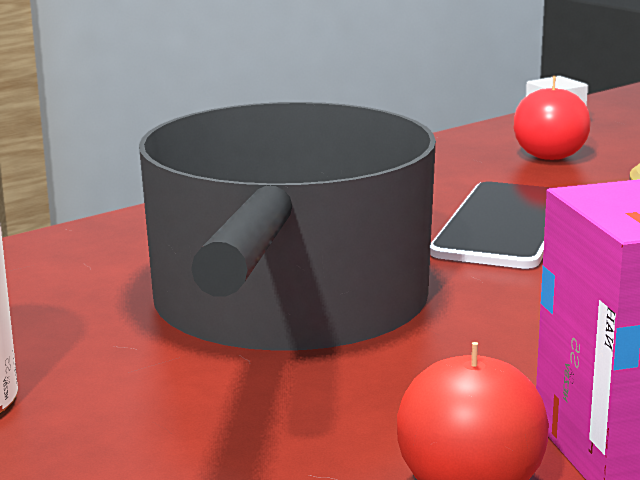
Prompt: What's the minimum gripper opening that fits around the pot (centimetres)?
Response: Somewhere near 16.1 centimetres.

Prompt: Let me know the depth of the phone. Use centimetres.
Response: It's 84.3 centimetres away.

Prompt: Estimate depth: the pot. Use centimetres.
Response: The camera is 66.9 centimetres from the pot.

